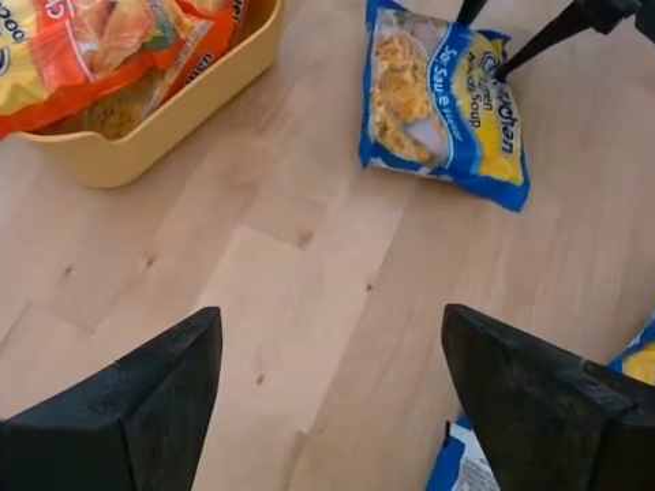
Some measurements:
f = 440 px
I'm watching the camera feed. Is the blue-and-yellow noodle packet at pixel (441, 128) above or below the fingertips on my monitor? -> above
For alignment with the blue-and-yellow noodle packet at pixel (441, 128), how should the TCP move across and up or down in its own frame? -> right by 81 millimetres, up by 32 millimetres
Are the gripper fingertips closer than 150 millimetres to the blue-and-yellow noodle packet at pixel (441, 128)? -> nope
